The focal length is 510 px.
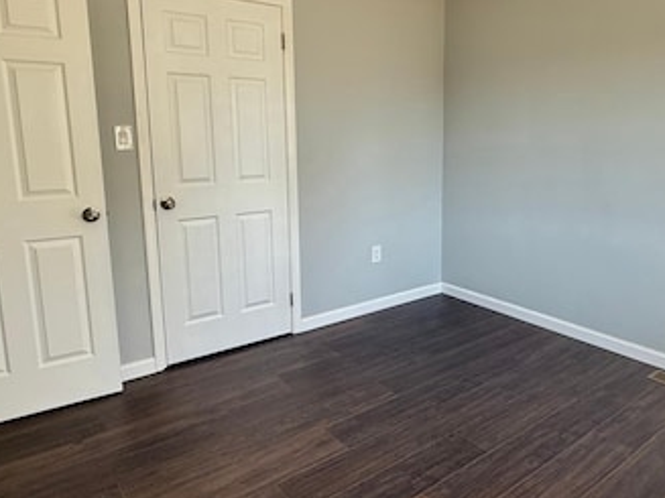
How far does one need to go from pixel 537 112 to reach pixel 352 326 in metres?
1.92

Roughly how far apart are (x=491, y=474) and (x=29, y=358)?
2.17 meters

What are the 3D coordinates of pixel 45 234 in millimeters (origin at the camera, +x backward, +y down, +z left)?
(-2667, -80, 1277)

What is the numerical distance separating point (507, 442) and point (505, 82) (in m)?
2.35

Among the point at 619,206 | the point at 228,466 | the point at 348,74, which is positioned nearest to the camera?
the point at 228,466

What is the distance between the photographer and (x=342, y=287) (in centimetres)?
374

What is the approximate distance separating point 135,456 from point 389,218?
219cm

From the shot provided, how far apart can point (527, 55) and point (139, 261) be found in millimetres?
2663

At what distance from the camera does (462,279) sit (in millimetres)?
4013

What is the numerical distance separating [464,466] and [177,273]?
6.18 ft

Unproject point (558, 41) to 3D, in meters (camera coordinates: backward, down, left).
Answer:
(-2.95, -1.31, -1.42)

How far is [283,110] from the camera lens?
3238mm

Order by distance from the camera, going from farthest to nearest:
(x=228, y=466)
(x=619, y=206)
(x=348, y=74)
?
(x=348, y=74)
(x=619, y=206)
(x=228, y=466)

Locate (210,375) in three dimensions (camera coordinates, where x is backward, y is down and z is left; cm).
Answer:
(-308, 69, 63)

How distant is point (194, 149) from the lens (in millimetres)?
3033

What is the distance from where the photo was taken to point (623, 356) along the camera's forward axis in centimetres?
287

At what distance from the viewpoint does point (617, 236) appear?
281 centimetres

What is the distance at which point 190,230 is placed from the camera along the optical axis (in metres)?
3.12

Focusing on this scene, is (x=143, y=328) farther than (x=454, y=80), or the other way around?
(x=454, y=80)

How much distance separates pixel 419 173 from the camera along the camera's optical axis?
3905mm

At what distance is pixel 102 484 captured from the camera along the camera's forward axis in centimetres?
224

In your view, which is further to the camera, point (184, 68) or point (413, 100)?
point (413, 100)
